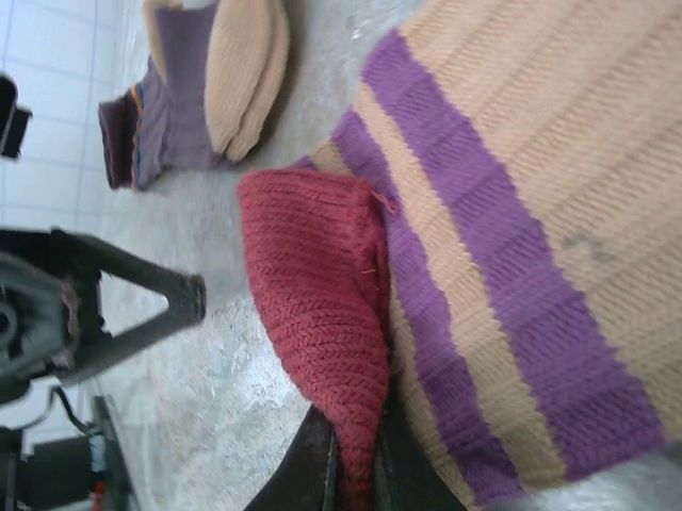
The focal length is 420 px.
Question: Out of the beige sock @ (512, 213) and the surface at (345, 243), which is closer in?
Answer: The beige sock @ (512, 213).

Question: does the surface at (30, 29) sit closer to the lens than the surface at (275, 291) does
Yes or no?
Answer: No.

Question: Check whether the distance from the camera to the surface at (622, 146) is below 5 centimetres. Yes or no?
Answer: No.

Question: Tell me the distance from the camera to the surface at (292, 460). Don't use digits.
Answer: Six centimetres.

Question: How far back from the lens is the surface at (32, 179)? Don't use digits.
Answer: Sixty-one centimetres.

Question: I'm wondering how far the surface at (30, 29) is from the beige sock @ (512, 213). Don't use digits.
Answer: Seventy-seven centimetres.

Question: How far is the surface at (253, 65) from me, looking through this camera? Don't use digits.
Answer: Fourteen centimetres.

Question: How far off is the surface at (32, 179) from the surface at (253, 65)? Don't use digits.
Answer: Sixty-four centimetres.

